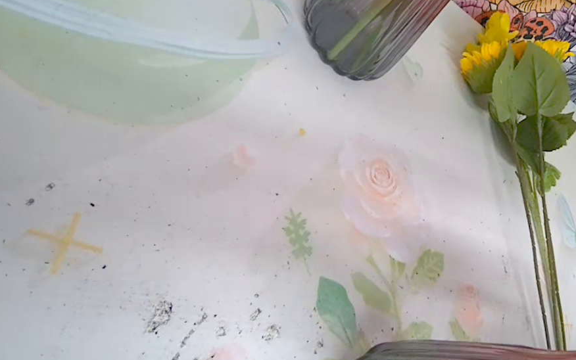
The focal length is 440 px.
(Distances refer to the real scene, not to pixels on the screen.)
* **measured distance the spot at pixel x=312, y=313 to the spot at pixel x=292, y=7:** 0.258 m.
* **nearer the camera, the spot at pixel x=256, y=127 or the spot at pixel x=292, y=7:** The spot at pixel x=256, y=127.
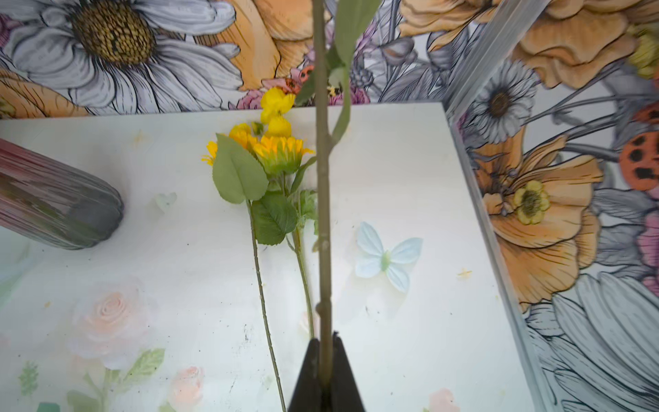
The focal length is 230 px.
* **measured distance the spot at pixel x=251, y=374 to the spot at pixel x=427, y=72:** 0.561 m.
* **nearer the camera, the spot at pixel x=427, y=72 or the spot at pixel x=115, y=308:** The spot at pixel x=115, y=308.
